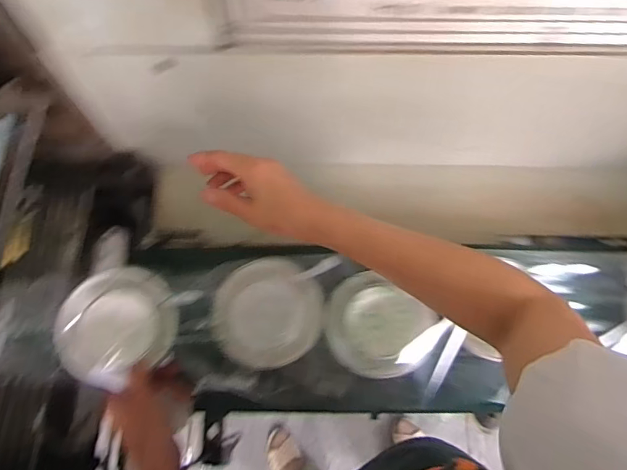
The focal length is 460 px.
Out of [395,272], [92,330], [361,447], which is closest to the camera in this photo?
[395,272]

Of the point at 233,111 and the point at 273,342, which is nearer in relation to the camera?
the point at 273,342

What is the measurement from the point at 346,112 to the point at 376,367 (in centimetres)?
33.4

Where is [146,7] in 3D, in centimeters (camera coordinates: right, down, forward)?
(-15.2, -20.8, 41.8)

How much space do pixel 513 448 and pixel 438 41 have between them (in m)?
0.375

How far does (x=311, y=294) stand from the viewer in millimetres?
493

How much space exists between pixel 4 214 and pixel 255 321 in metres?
0.256

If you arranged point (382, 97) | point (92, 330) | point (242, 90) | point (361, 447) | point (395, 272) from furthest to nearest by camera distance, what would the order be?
point (361, 447), point (382, 97), point (242, 90), point (92, 330), point (395, 272)

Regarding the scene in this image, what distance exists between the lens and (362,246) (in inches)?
16.31

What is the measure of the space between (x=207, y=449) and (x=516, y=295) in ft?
1.275

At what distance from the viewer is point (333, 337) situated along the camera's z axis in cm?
49.4

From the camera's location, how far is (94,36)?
17.69 inches

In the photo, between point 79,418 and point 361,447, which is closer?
point 79,418

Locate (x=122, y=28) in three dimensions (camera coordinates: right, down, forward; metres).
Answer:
(-0.182, -0.197, 0.437)

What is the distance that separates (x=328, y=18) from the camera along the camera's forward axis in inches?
17.27

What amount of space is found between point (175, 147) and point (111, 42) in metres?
0.170

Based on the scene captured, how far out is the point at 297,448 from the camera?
49.02 inches

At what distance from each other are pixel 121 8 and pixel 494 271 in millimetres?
404

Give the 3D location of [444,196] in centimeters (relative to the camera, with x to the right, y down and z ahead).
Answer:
(18.7, -5.5, 65.6)

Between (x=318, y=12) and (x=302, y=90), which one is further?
(x=302, y=90)

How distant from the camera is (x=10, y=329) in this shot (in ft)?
1.793

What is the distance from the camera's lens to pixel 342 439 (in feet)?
4.223

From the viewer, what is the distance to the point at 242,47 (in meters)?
0.465
